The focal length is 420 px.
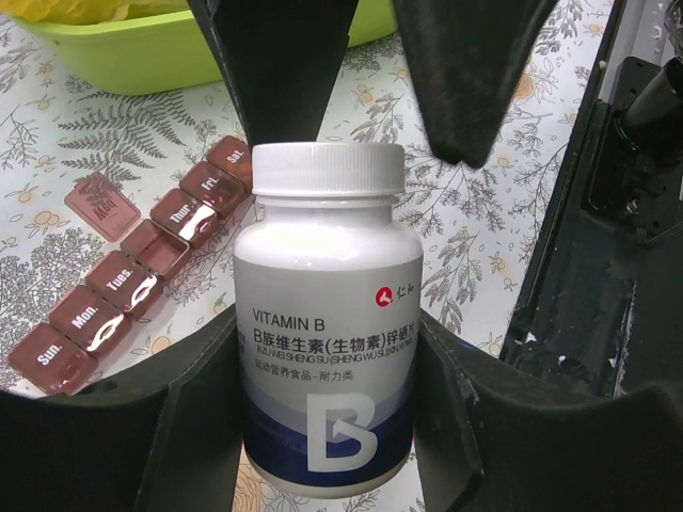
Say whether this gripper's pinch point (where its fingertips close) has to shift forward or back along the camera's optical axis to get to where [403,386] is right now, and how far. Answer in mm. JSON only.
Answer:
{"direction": "back", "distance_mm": 44}

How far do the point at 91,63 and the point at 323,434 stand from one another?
1.033 feet

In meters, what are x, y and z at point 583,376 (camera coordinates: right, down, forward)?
(0.166, 0.077, 0.275)

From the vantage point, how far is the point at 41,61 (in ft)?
1.161

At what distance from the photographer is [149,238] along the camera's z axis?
0.271m

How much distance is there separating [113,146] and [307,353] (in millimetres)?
302

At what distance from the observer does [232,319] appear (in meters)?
0.122

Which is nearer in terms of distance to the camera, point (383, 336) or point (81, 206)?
point (383, 336)

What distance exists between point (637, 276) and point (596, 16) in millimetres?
305

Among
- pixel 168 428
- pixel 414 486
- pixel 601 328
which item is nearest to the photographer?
pixel 168 428

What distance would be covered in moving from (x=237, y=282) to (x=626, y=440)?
8.5 cm

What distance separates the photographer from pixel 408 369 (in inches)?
4.18

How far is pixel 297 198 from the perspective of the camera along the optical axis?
0.311 feet

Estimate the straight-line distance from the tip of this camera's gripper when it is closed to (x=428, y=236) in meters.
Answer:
0.179

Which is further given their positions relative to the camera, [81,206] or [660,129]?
[660,129]

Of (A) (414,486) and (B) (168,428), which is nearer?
(B) (168,428)

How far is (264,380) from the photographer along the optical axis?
0.100 metres

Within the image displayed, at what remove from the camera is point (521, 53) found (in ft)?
0.250

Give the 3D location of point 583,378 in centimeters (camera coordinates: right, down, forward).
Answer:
(16.6, 7.8, 27.5)

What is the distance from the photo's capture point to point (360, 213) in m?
0.095

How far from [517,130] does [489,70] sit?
0.328m

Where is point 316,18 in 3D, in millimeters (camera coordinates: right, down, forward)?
(-5, -78, 135)

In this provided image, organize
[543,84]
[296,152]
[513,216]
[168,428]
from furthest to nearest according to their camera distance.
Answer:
[543,84] → [513,216] → [296,152] → [168,428]

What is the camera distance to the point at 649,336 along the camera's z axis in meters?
0.288

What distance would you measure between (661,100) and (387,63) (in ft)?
0.725

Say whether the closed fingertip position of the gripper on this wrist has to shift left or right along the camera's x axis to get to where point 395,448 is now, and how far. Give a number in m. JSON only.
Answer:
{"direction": "right", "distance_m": 0.017}

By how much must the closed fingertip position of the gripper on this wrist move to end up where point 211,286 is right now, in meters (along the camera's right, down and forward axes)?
(-0.080, 0.000, 0.132)
